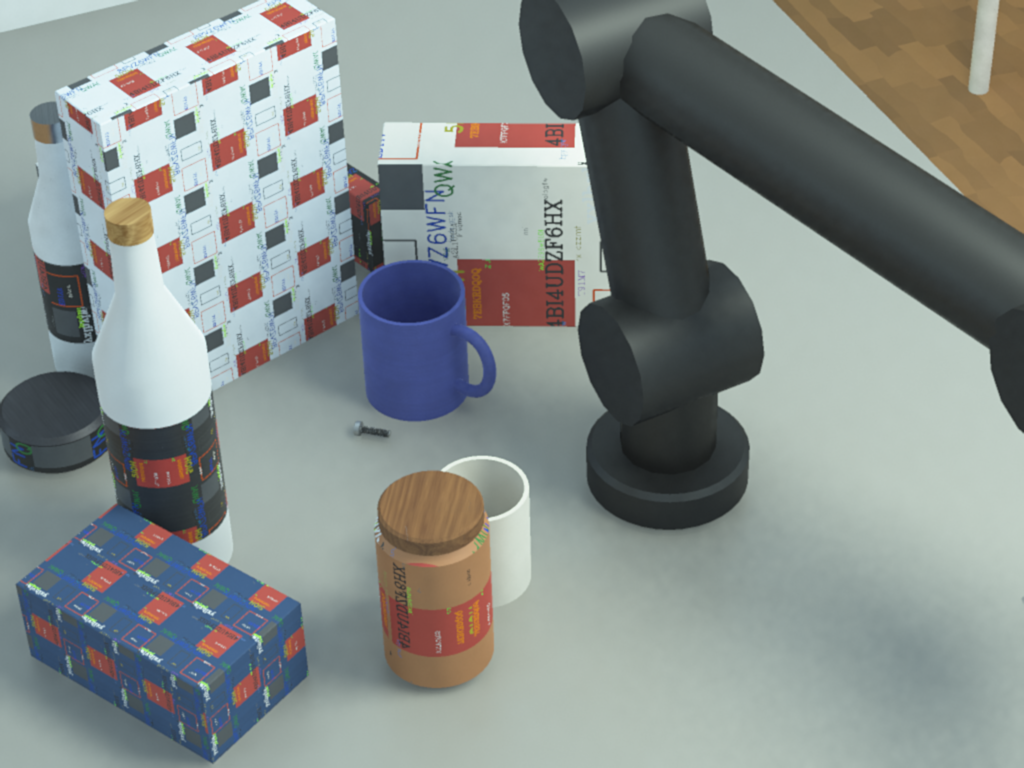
Q: Compute the norm of the vector from the mug at [420, 352] to pixel [498, 603]. (Unit: feet)
A: Around 0.7 feet, point to point.
Q: Range to the bottle at [158, 394] (feet)?
A: About 5.3 feet.
Q: As seen in the photo, which lies farther from the camera: the bolt at [369, 430] or the box at [164, 631]?
A: The more distant is the bolt.
Q: How far away does the mug at [420, 352] sit from the point where this was shot (feet)?
A: It's 6.0 feet away.
